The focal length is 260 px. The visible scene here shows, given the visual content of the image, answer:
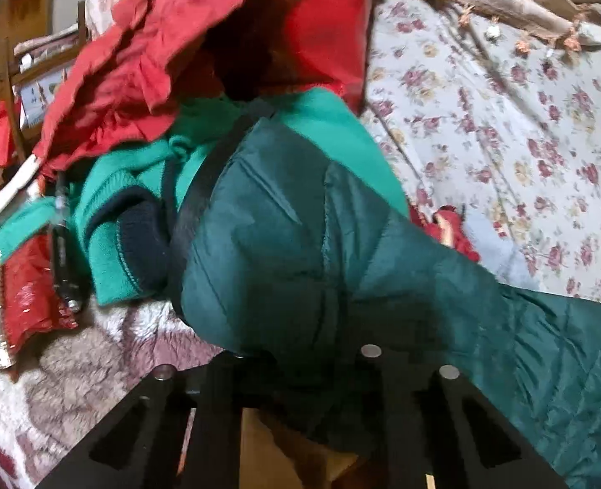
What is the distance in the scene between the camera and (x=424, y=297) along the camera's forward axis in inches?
5.14

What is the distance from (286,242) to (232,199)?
25 millimetres

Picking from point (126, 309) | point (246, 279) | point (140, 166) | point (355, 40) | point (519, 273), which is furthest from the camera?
point (355, 40)

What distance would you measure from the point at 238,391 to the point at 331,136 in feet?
0.662

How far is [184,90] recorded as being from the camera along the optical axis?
16.4cm

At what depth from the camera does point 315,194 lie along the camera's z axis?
11.0cm

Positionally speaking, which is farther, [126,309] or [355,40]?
[355,40]

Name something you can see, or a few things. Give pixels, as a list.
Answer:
- wooden chair (4, 80)

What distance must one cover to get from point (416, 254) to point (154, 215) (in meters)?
0.141

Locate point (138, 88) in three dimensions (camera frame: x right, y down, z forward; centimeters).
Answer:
(-9.8, -9.3, 11.2)

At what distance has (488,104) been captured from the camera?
0.232 metres

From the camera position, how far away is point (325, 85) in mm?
257

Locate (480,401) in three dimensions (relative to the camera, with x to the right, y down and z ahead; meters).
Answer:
(0.051, 0.045, 0.049)

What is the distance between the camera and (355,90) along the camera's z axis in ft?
0.955

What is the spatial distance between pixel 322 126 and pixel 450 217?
14.1cm

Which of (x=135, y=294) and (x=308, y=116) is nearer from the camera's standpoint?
(x=135, y=294)

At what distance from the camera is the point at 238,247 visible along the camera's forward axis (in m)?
0.086

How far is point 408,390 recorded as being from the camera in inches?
2.40
